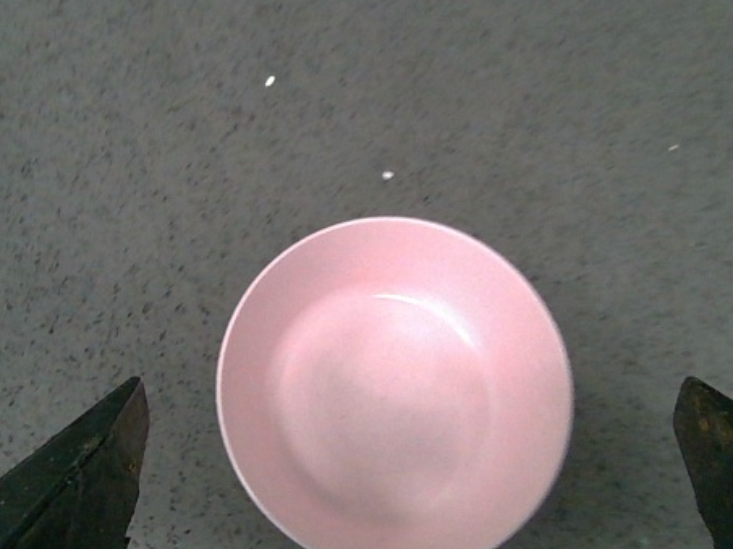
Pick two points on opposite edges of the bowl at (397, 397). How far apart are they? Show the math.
True span ≈ 12.3 cm
Edges: (217, 396), (571, 396)
Apparent span = 571 − 217 = 354 px
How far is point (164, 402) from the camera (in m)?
0.257
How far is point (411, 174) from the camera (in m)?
0.299
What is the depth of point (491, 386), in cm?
25.9
